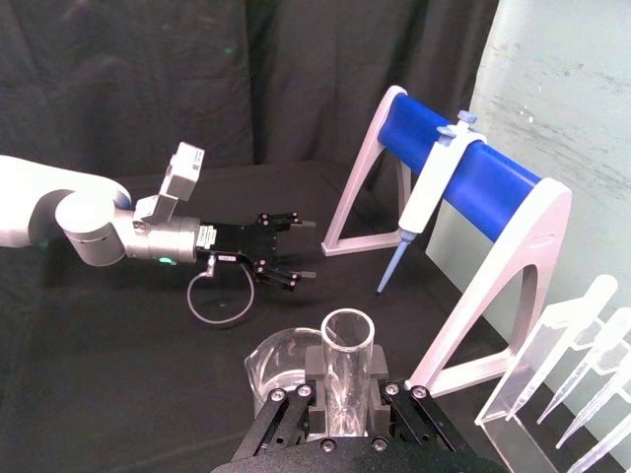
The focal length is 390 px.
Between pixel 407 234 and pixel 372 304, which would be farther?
pixel 372 304

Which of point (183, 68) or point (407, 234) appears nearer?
point (407, 234)

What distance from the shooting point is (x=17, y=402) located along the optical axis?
1.349 ft

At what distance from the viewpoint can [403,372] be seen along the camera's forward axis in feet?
1.616

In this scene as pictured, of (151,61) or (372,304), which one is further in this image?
(151,61)

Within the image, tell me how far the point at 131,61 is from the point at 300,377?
0.636m

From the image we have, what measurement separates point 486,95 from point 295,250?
1.816 feet

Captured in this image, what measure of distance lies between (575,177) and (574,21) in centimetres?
26.3

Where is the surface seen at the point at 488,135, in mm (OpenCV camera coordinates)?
(384, -225, 852)

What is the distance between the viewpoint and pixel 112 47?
2.233ft

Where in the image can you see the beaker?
(278, 364)

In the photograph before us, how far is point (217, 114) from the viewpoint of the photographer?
794 millimetres

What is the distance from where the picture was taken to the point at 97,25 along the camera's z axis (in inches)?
25.82

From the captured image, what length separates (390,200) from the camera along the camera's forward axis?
3.391 ft

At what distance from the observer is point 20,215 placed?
42.0 centimetres

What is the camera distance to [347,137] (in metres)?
0.914

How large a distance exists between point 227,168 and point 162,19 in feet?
1.017

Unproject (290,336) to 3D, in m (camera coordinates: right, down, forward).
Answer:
(-0.023, 0.094, 0.368)
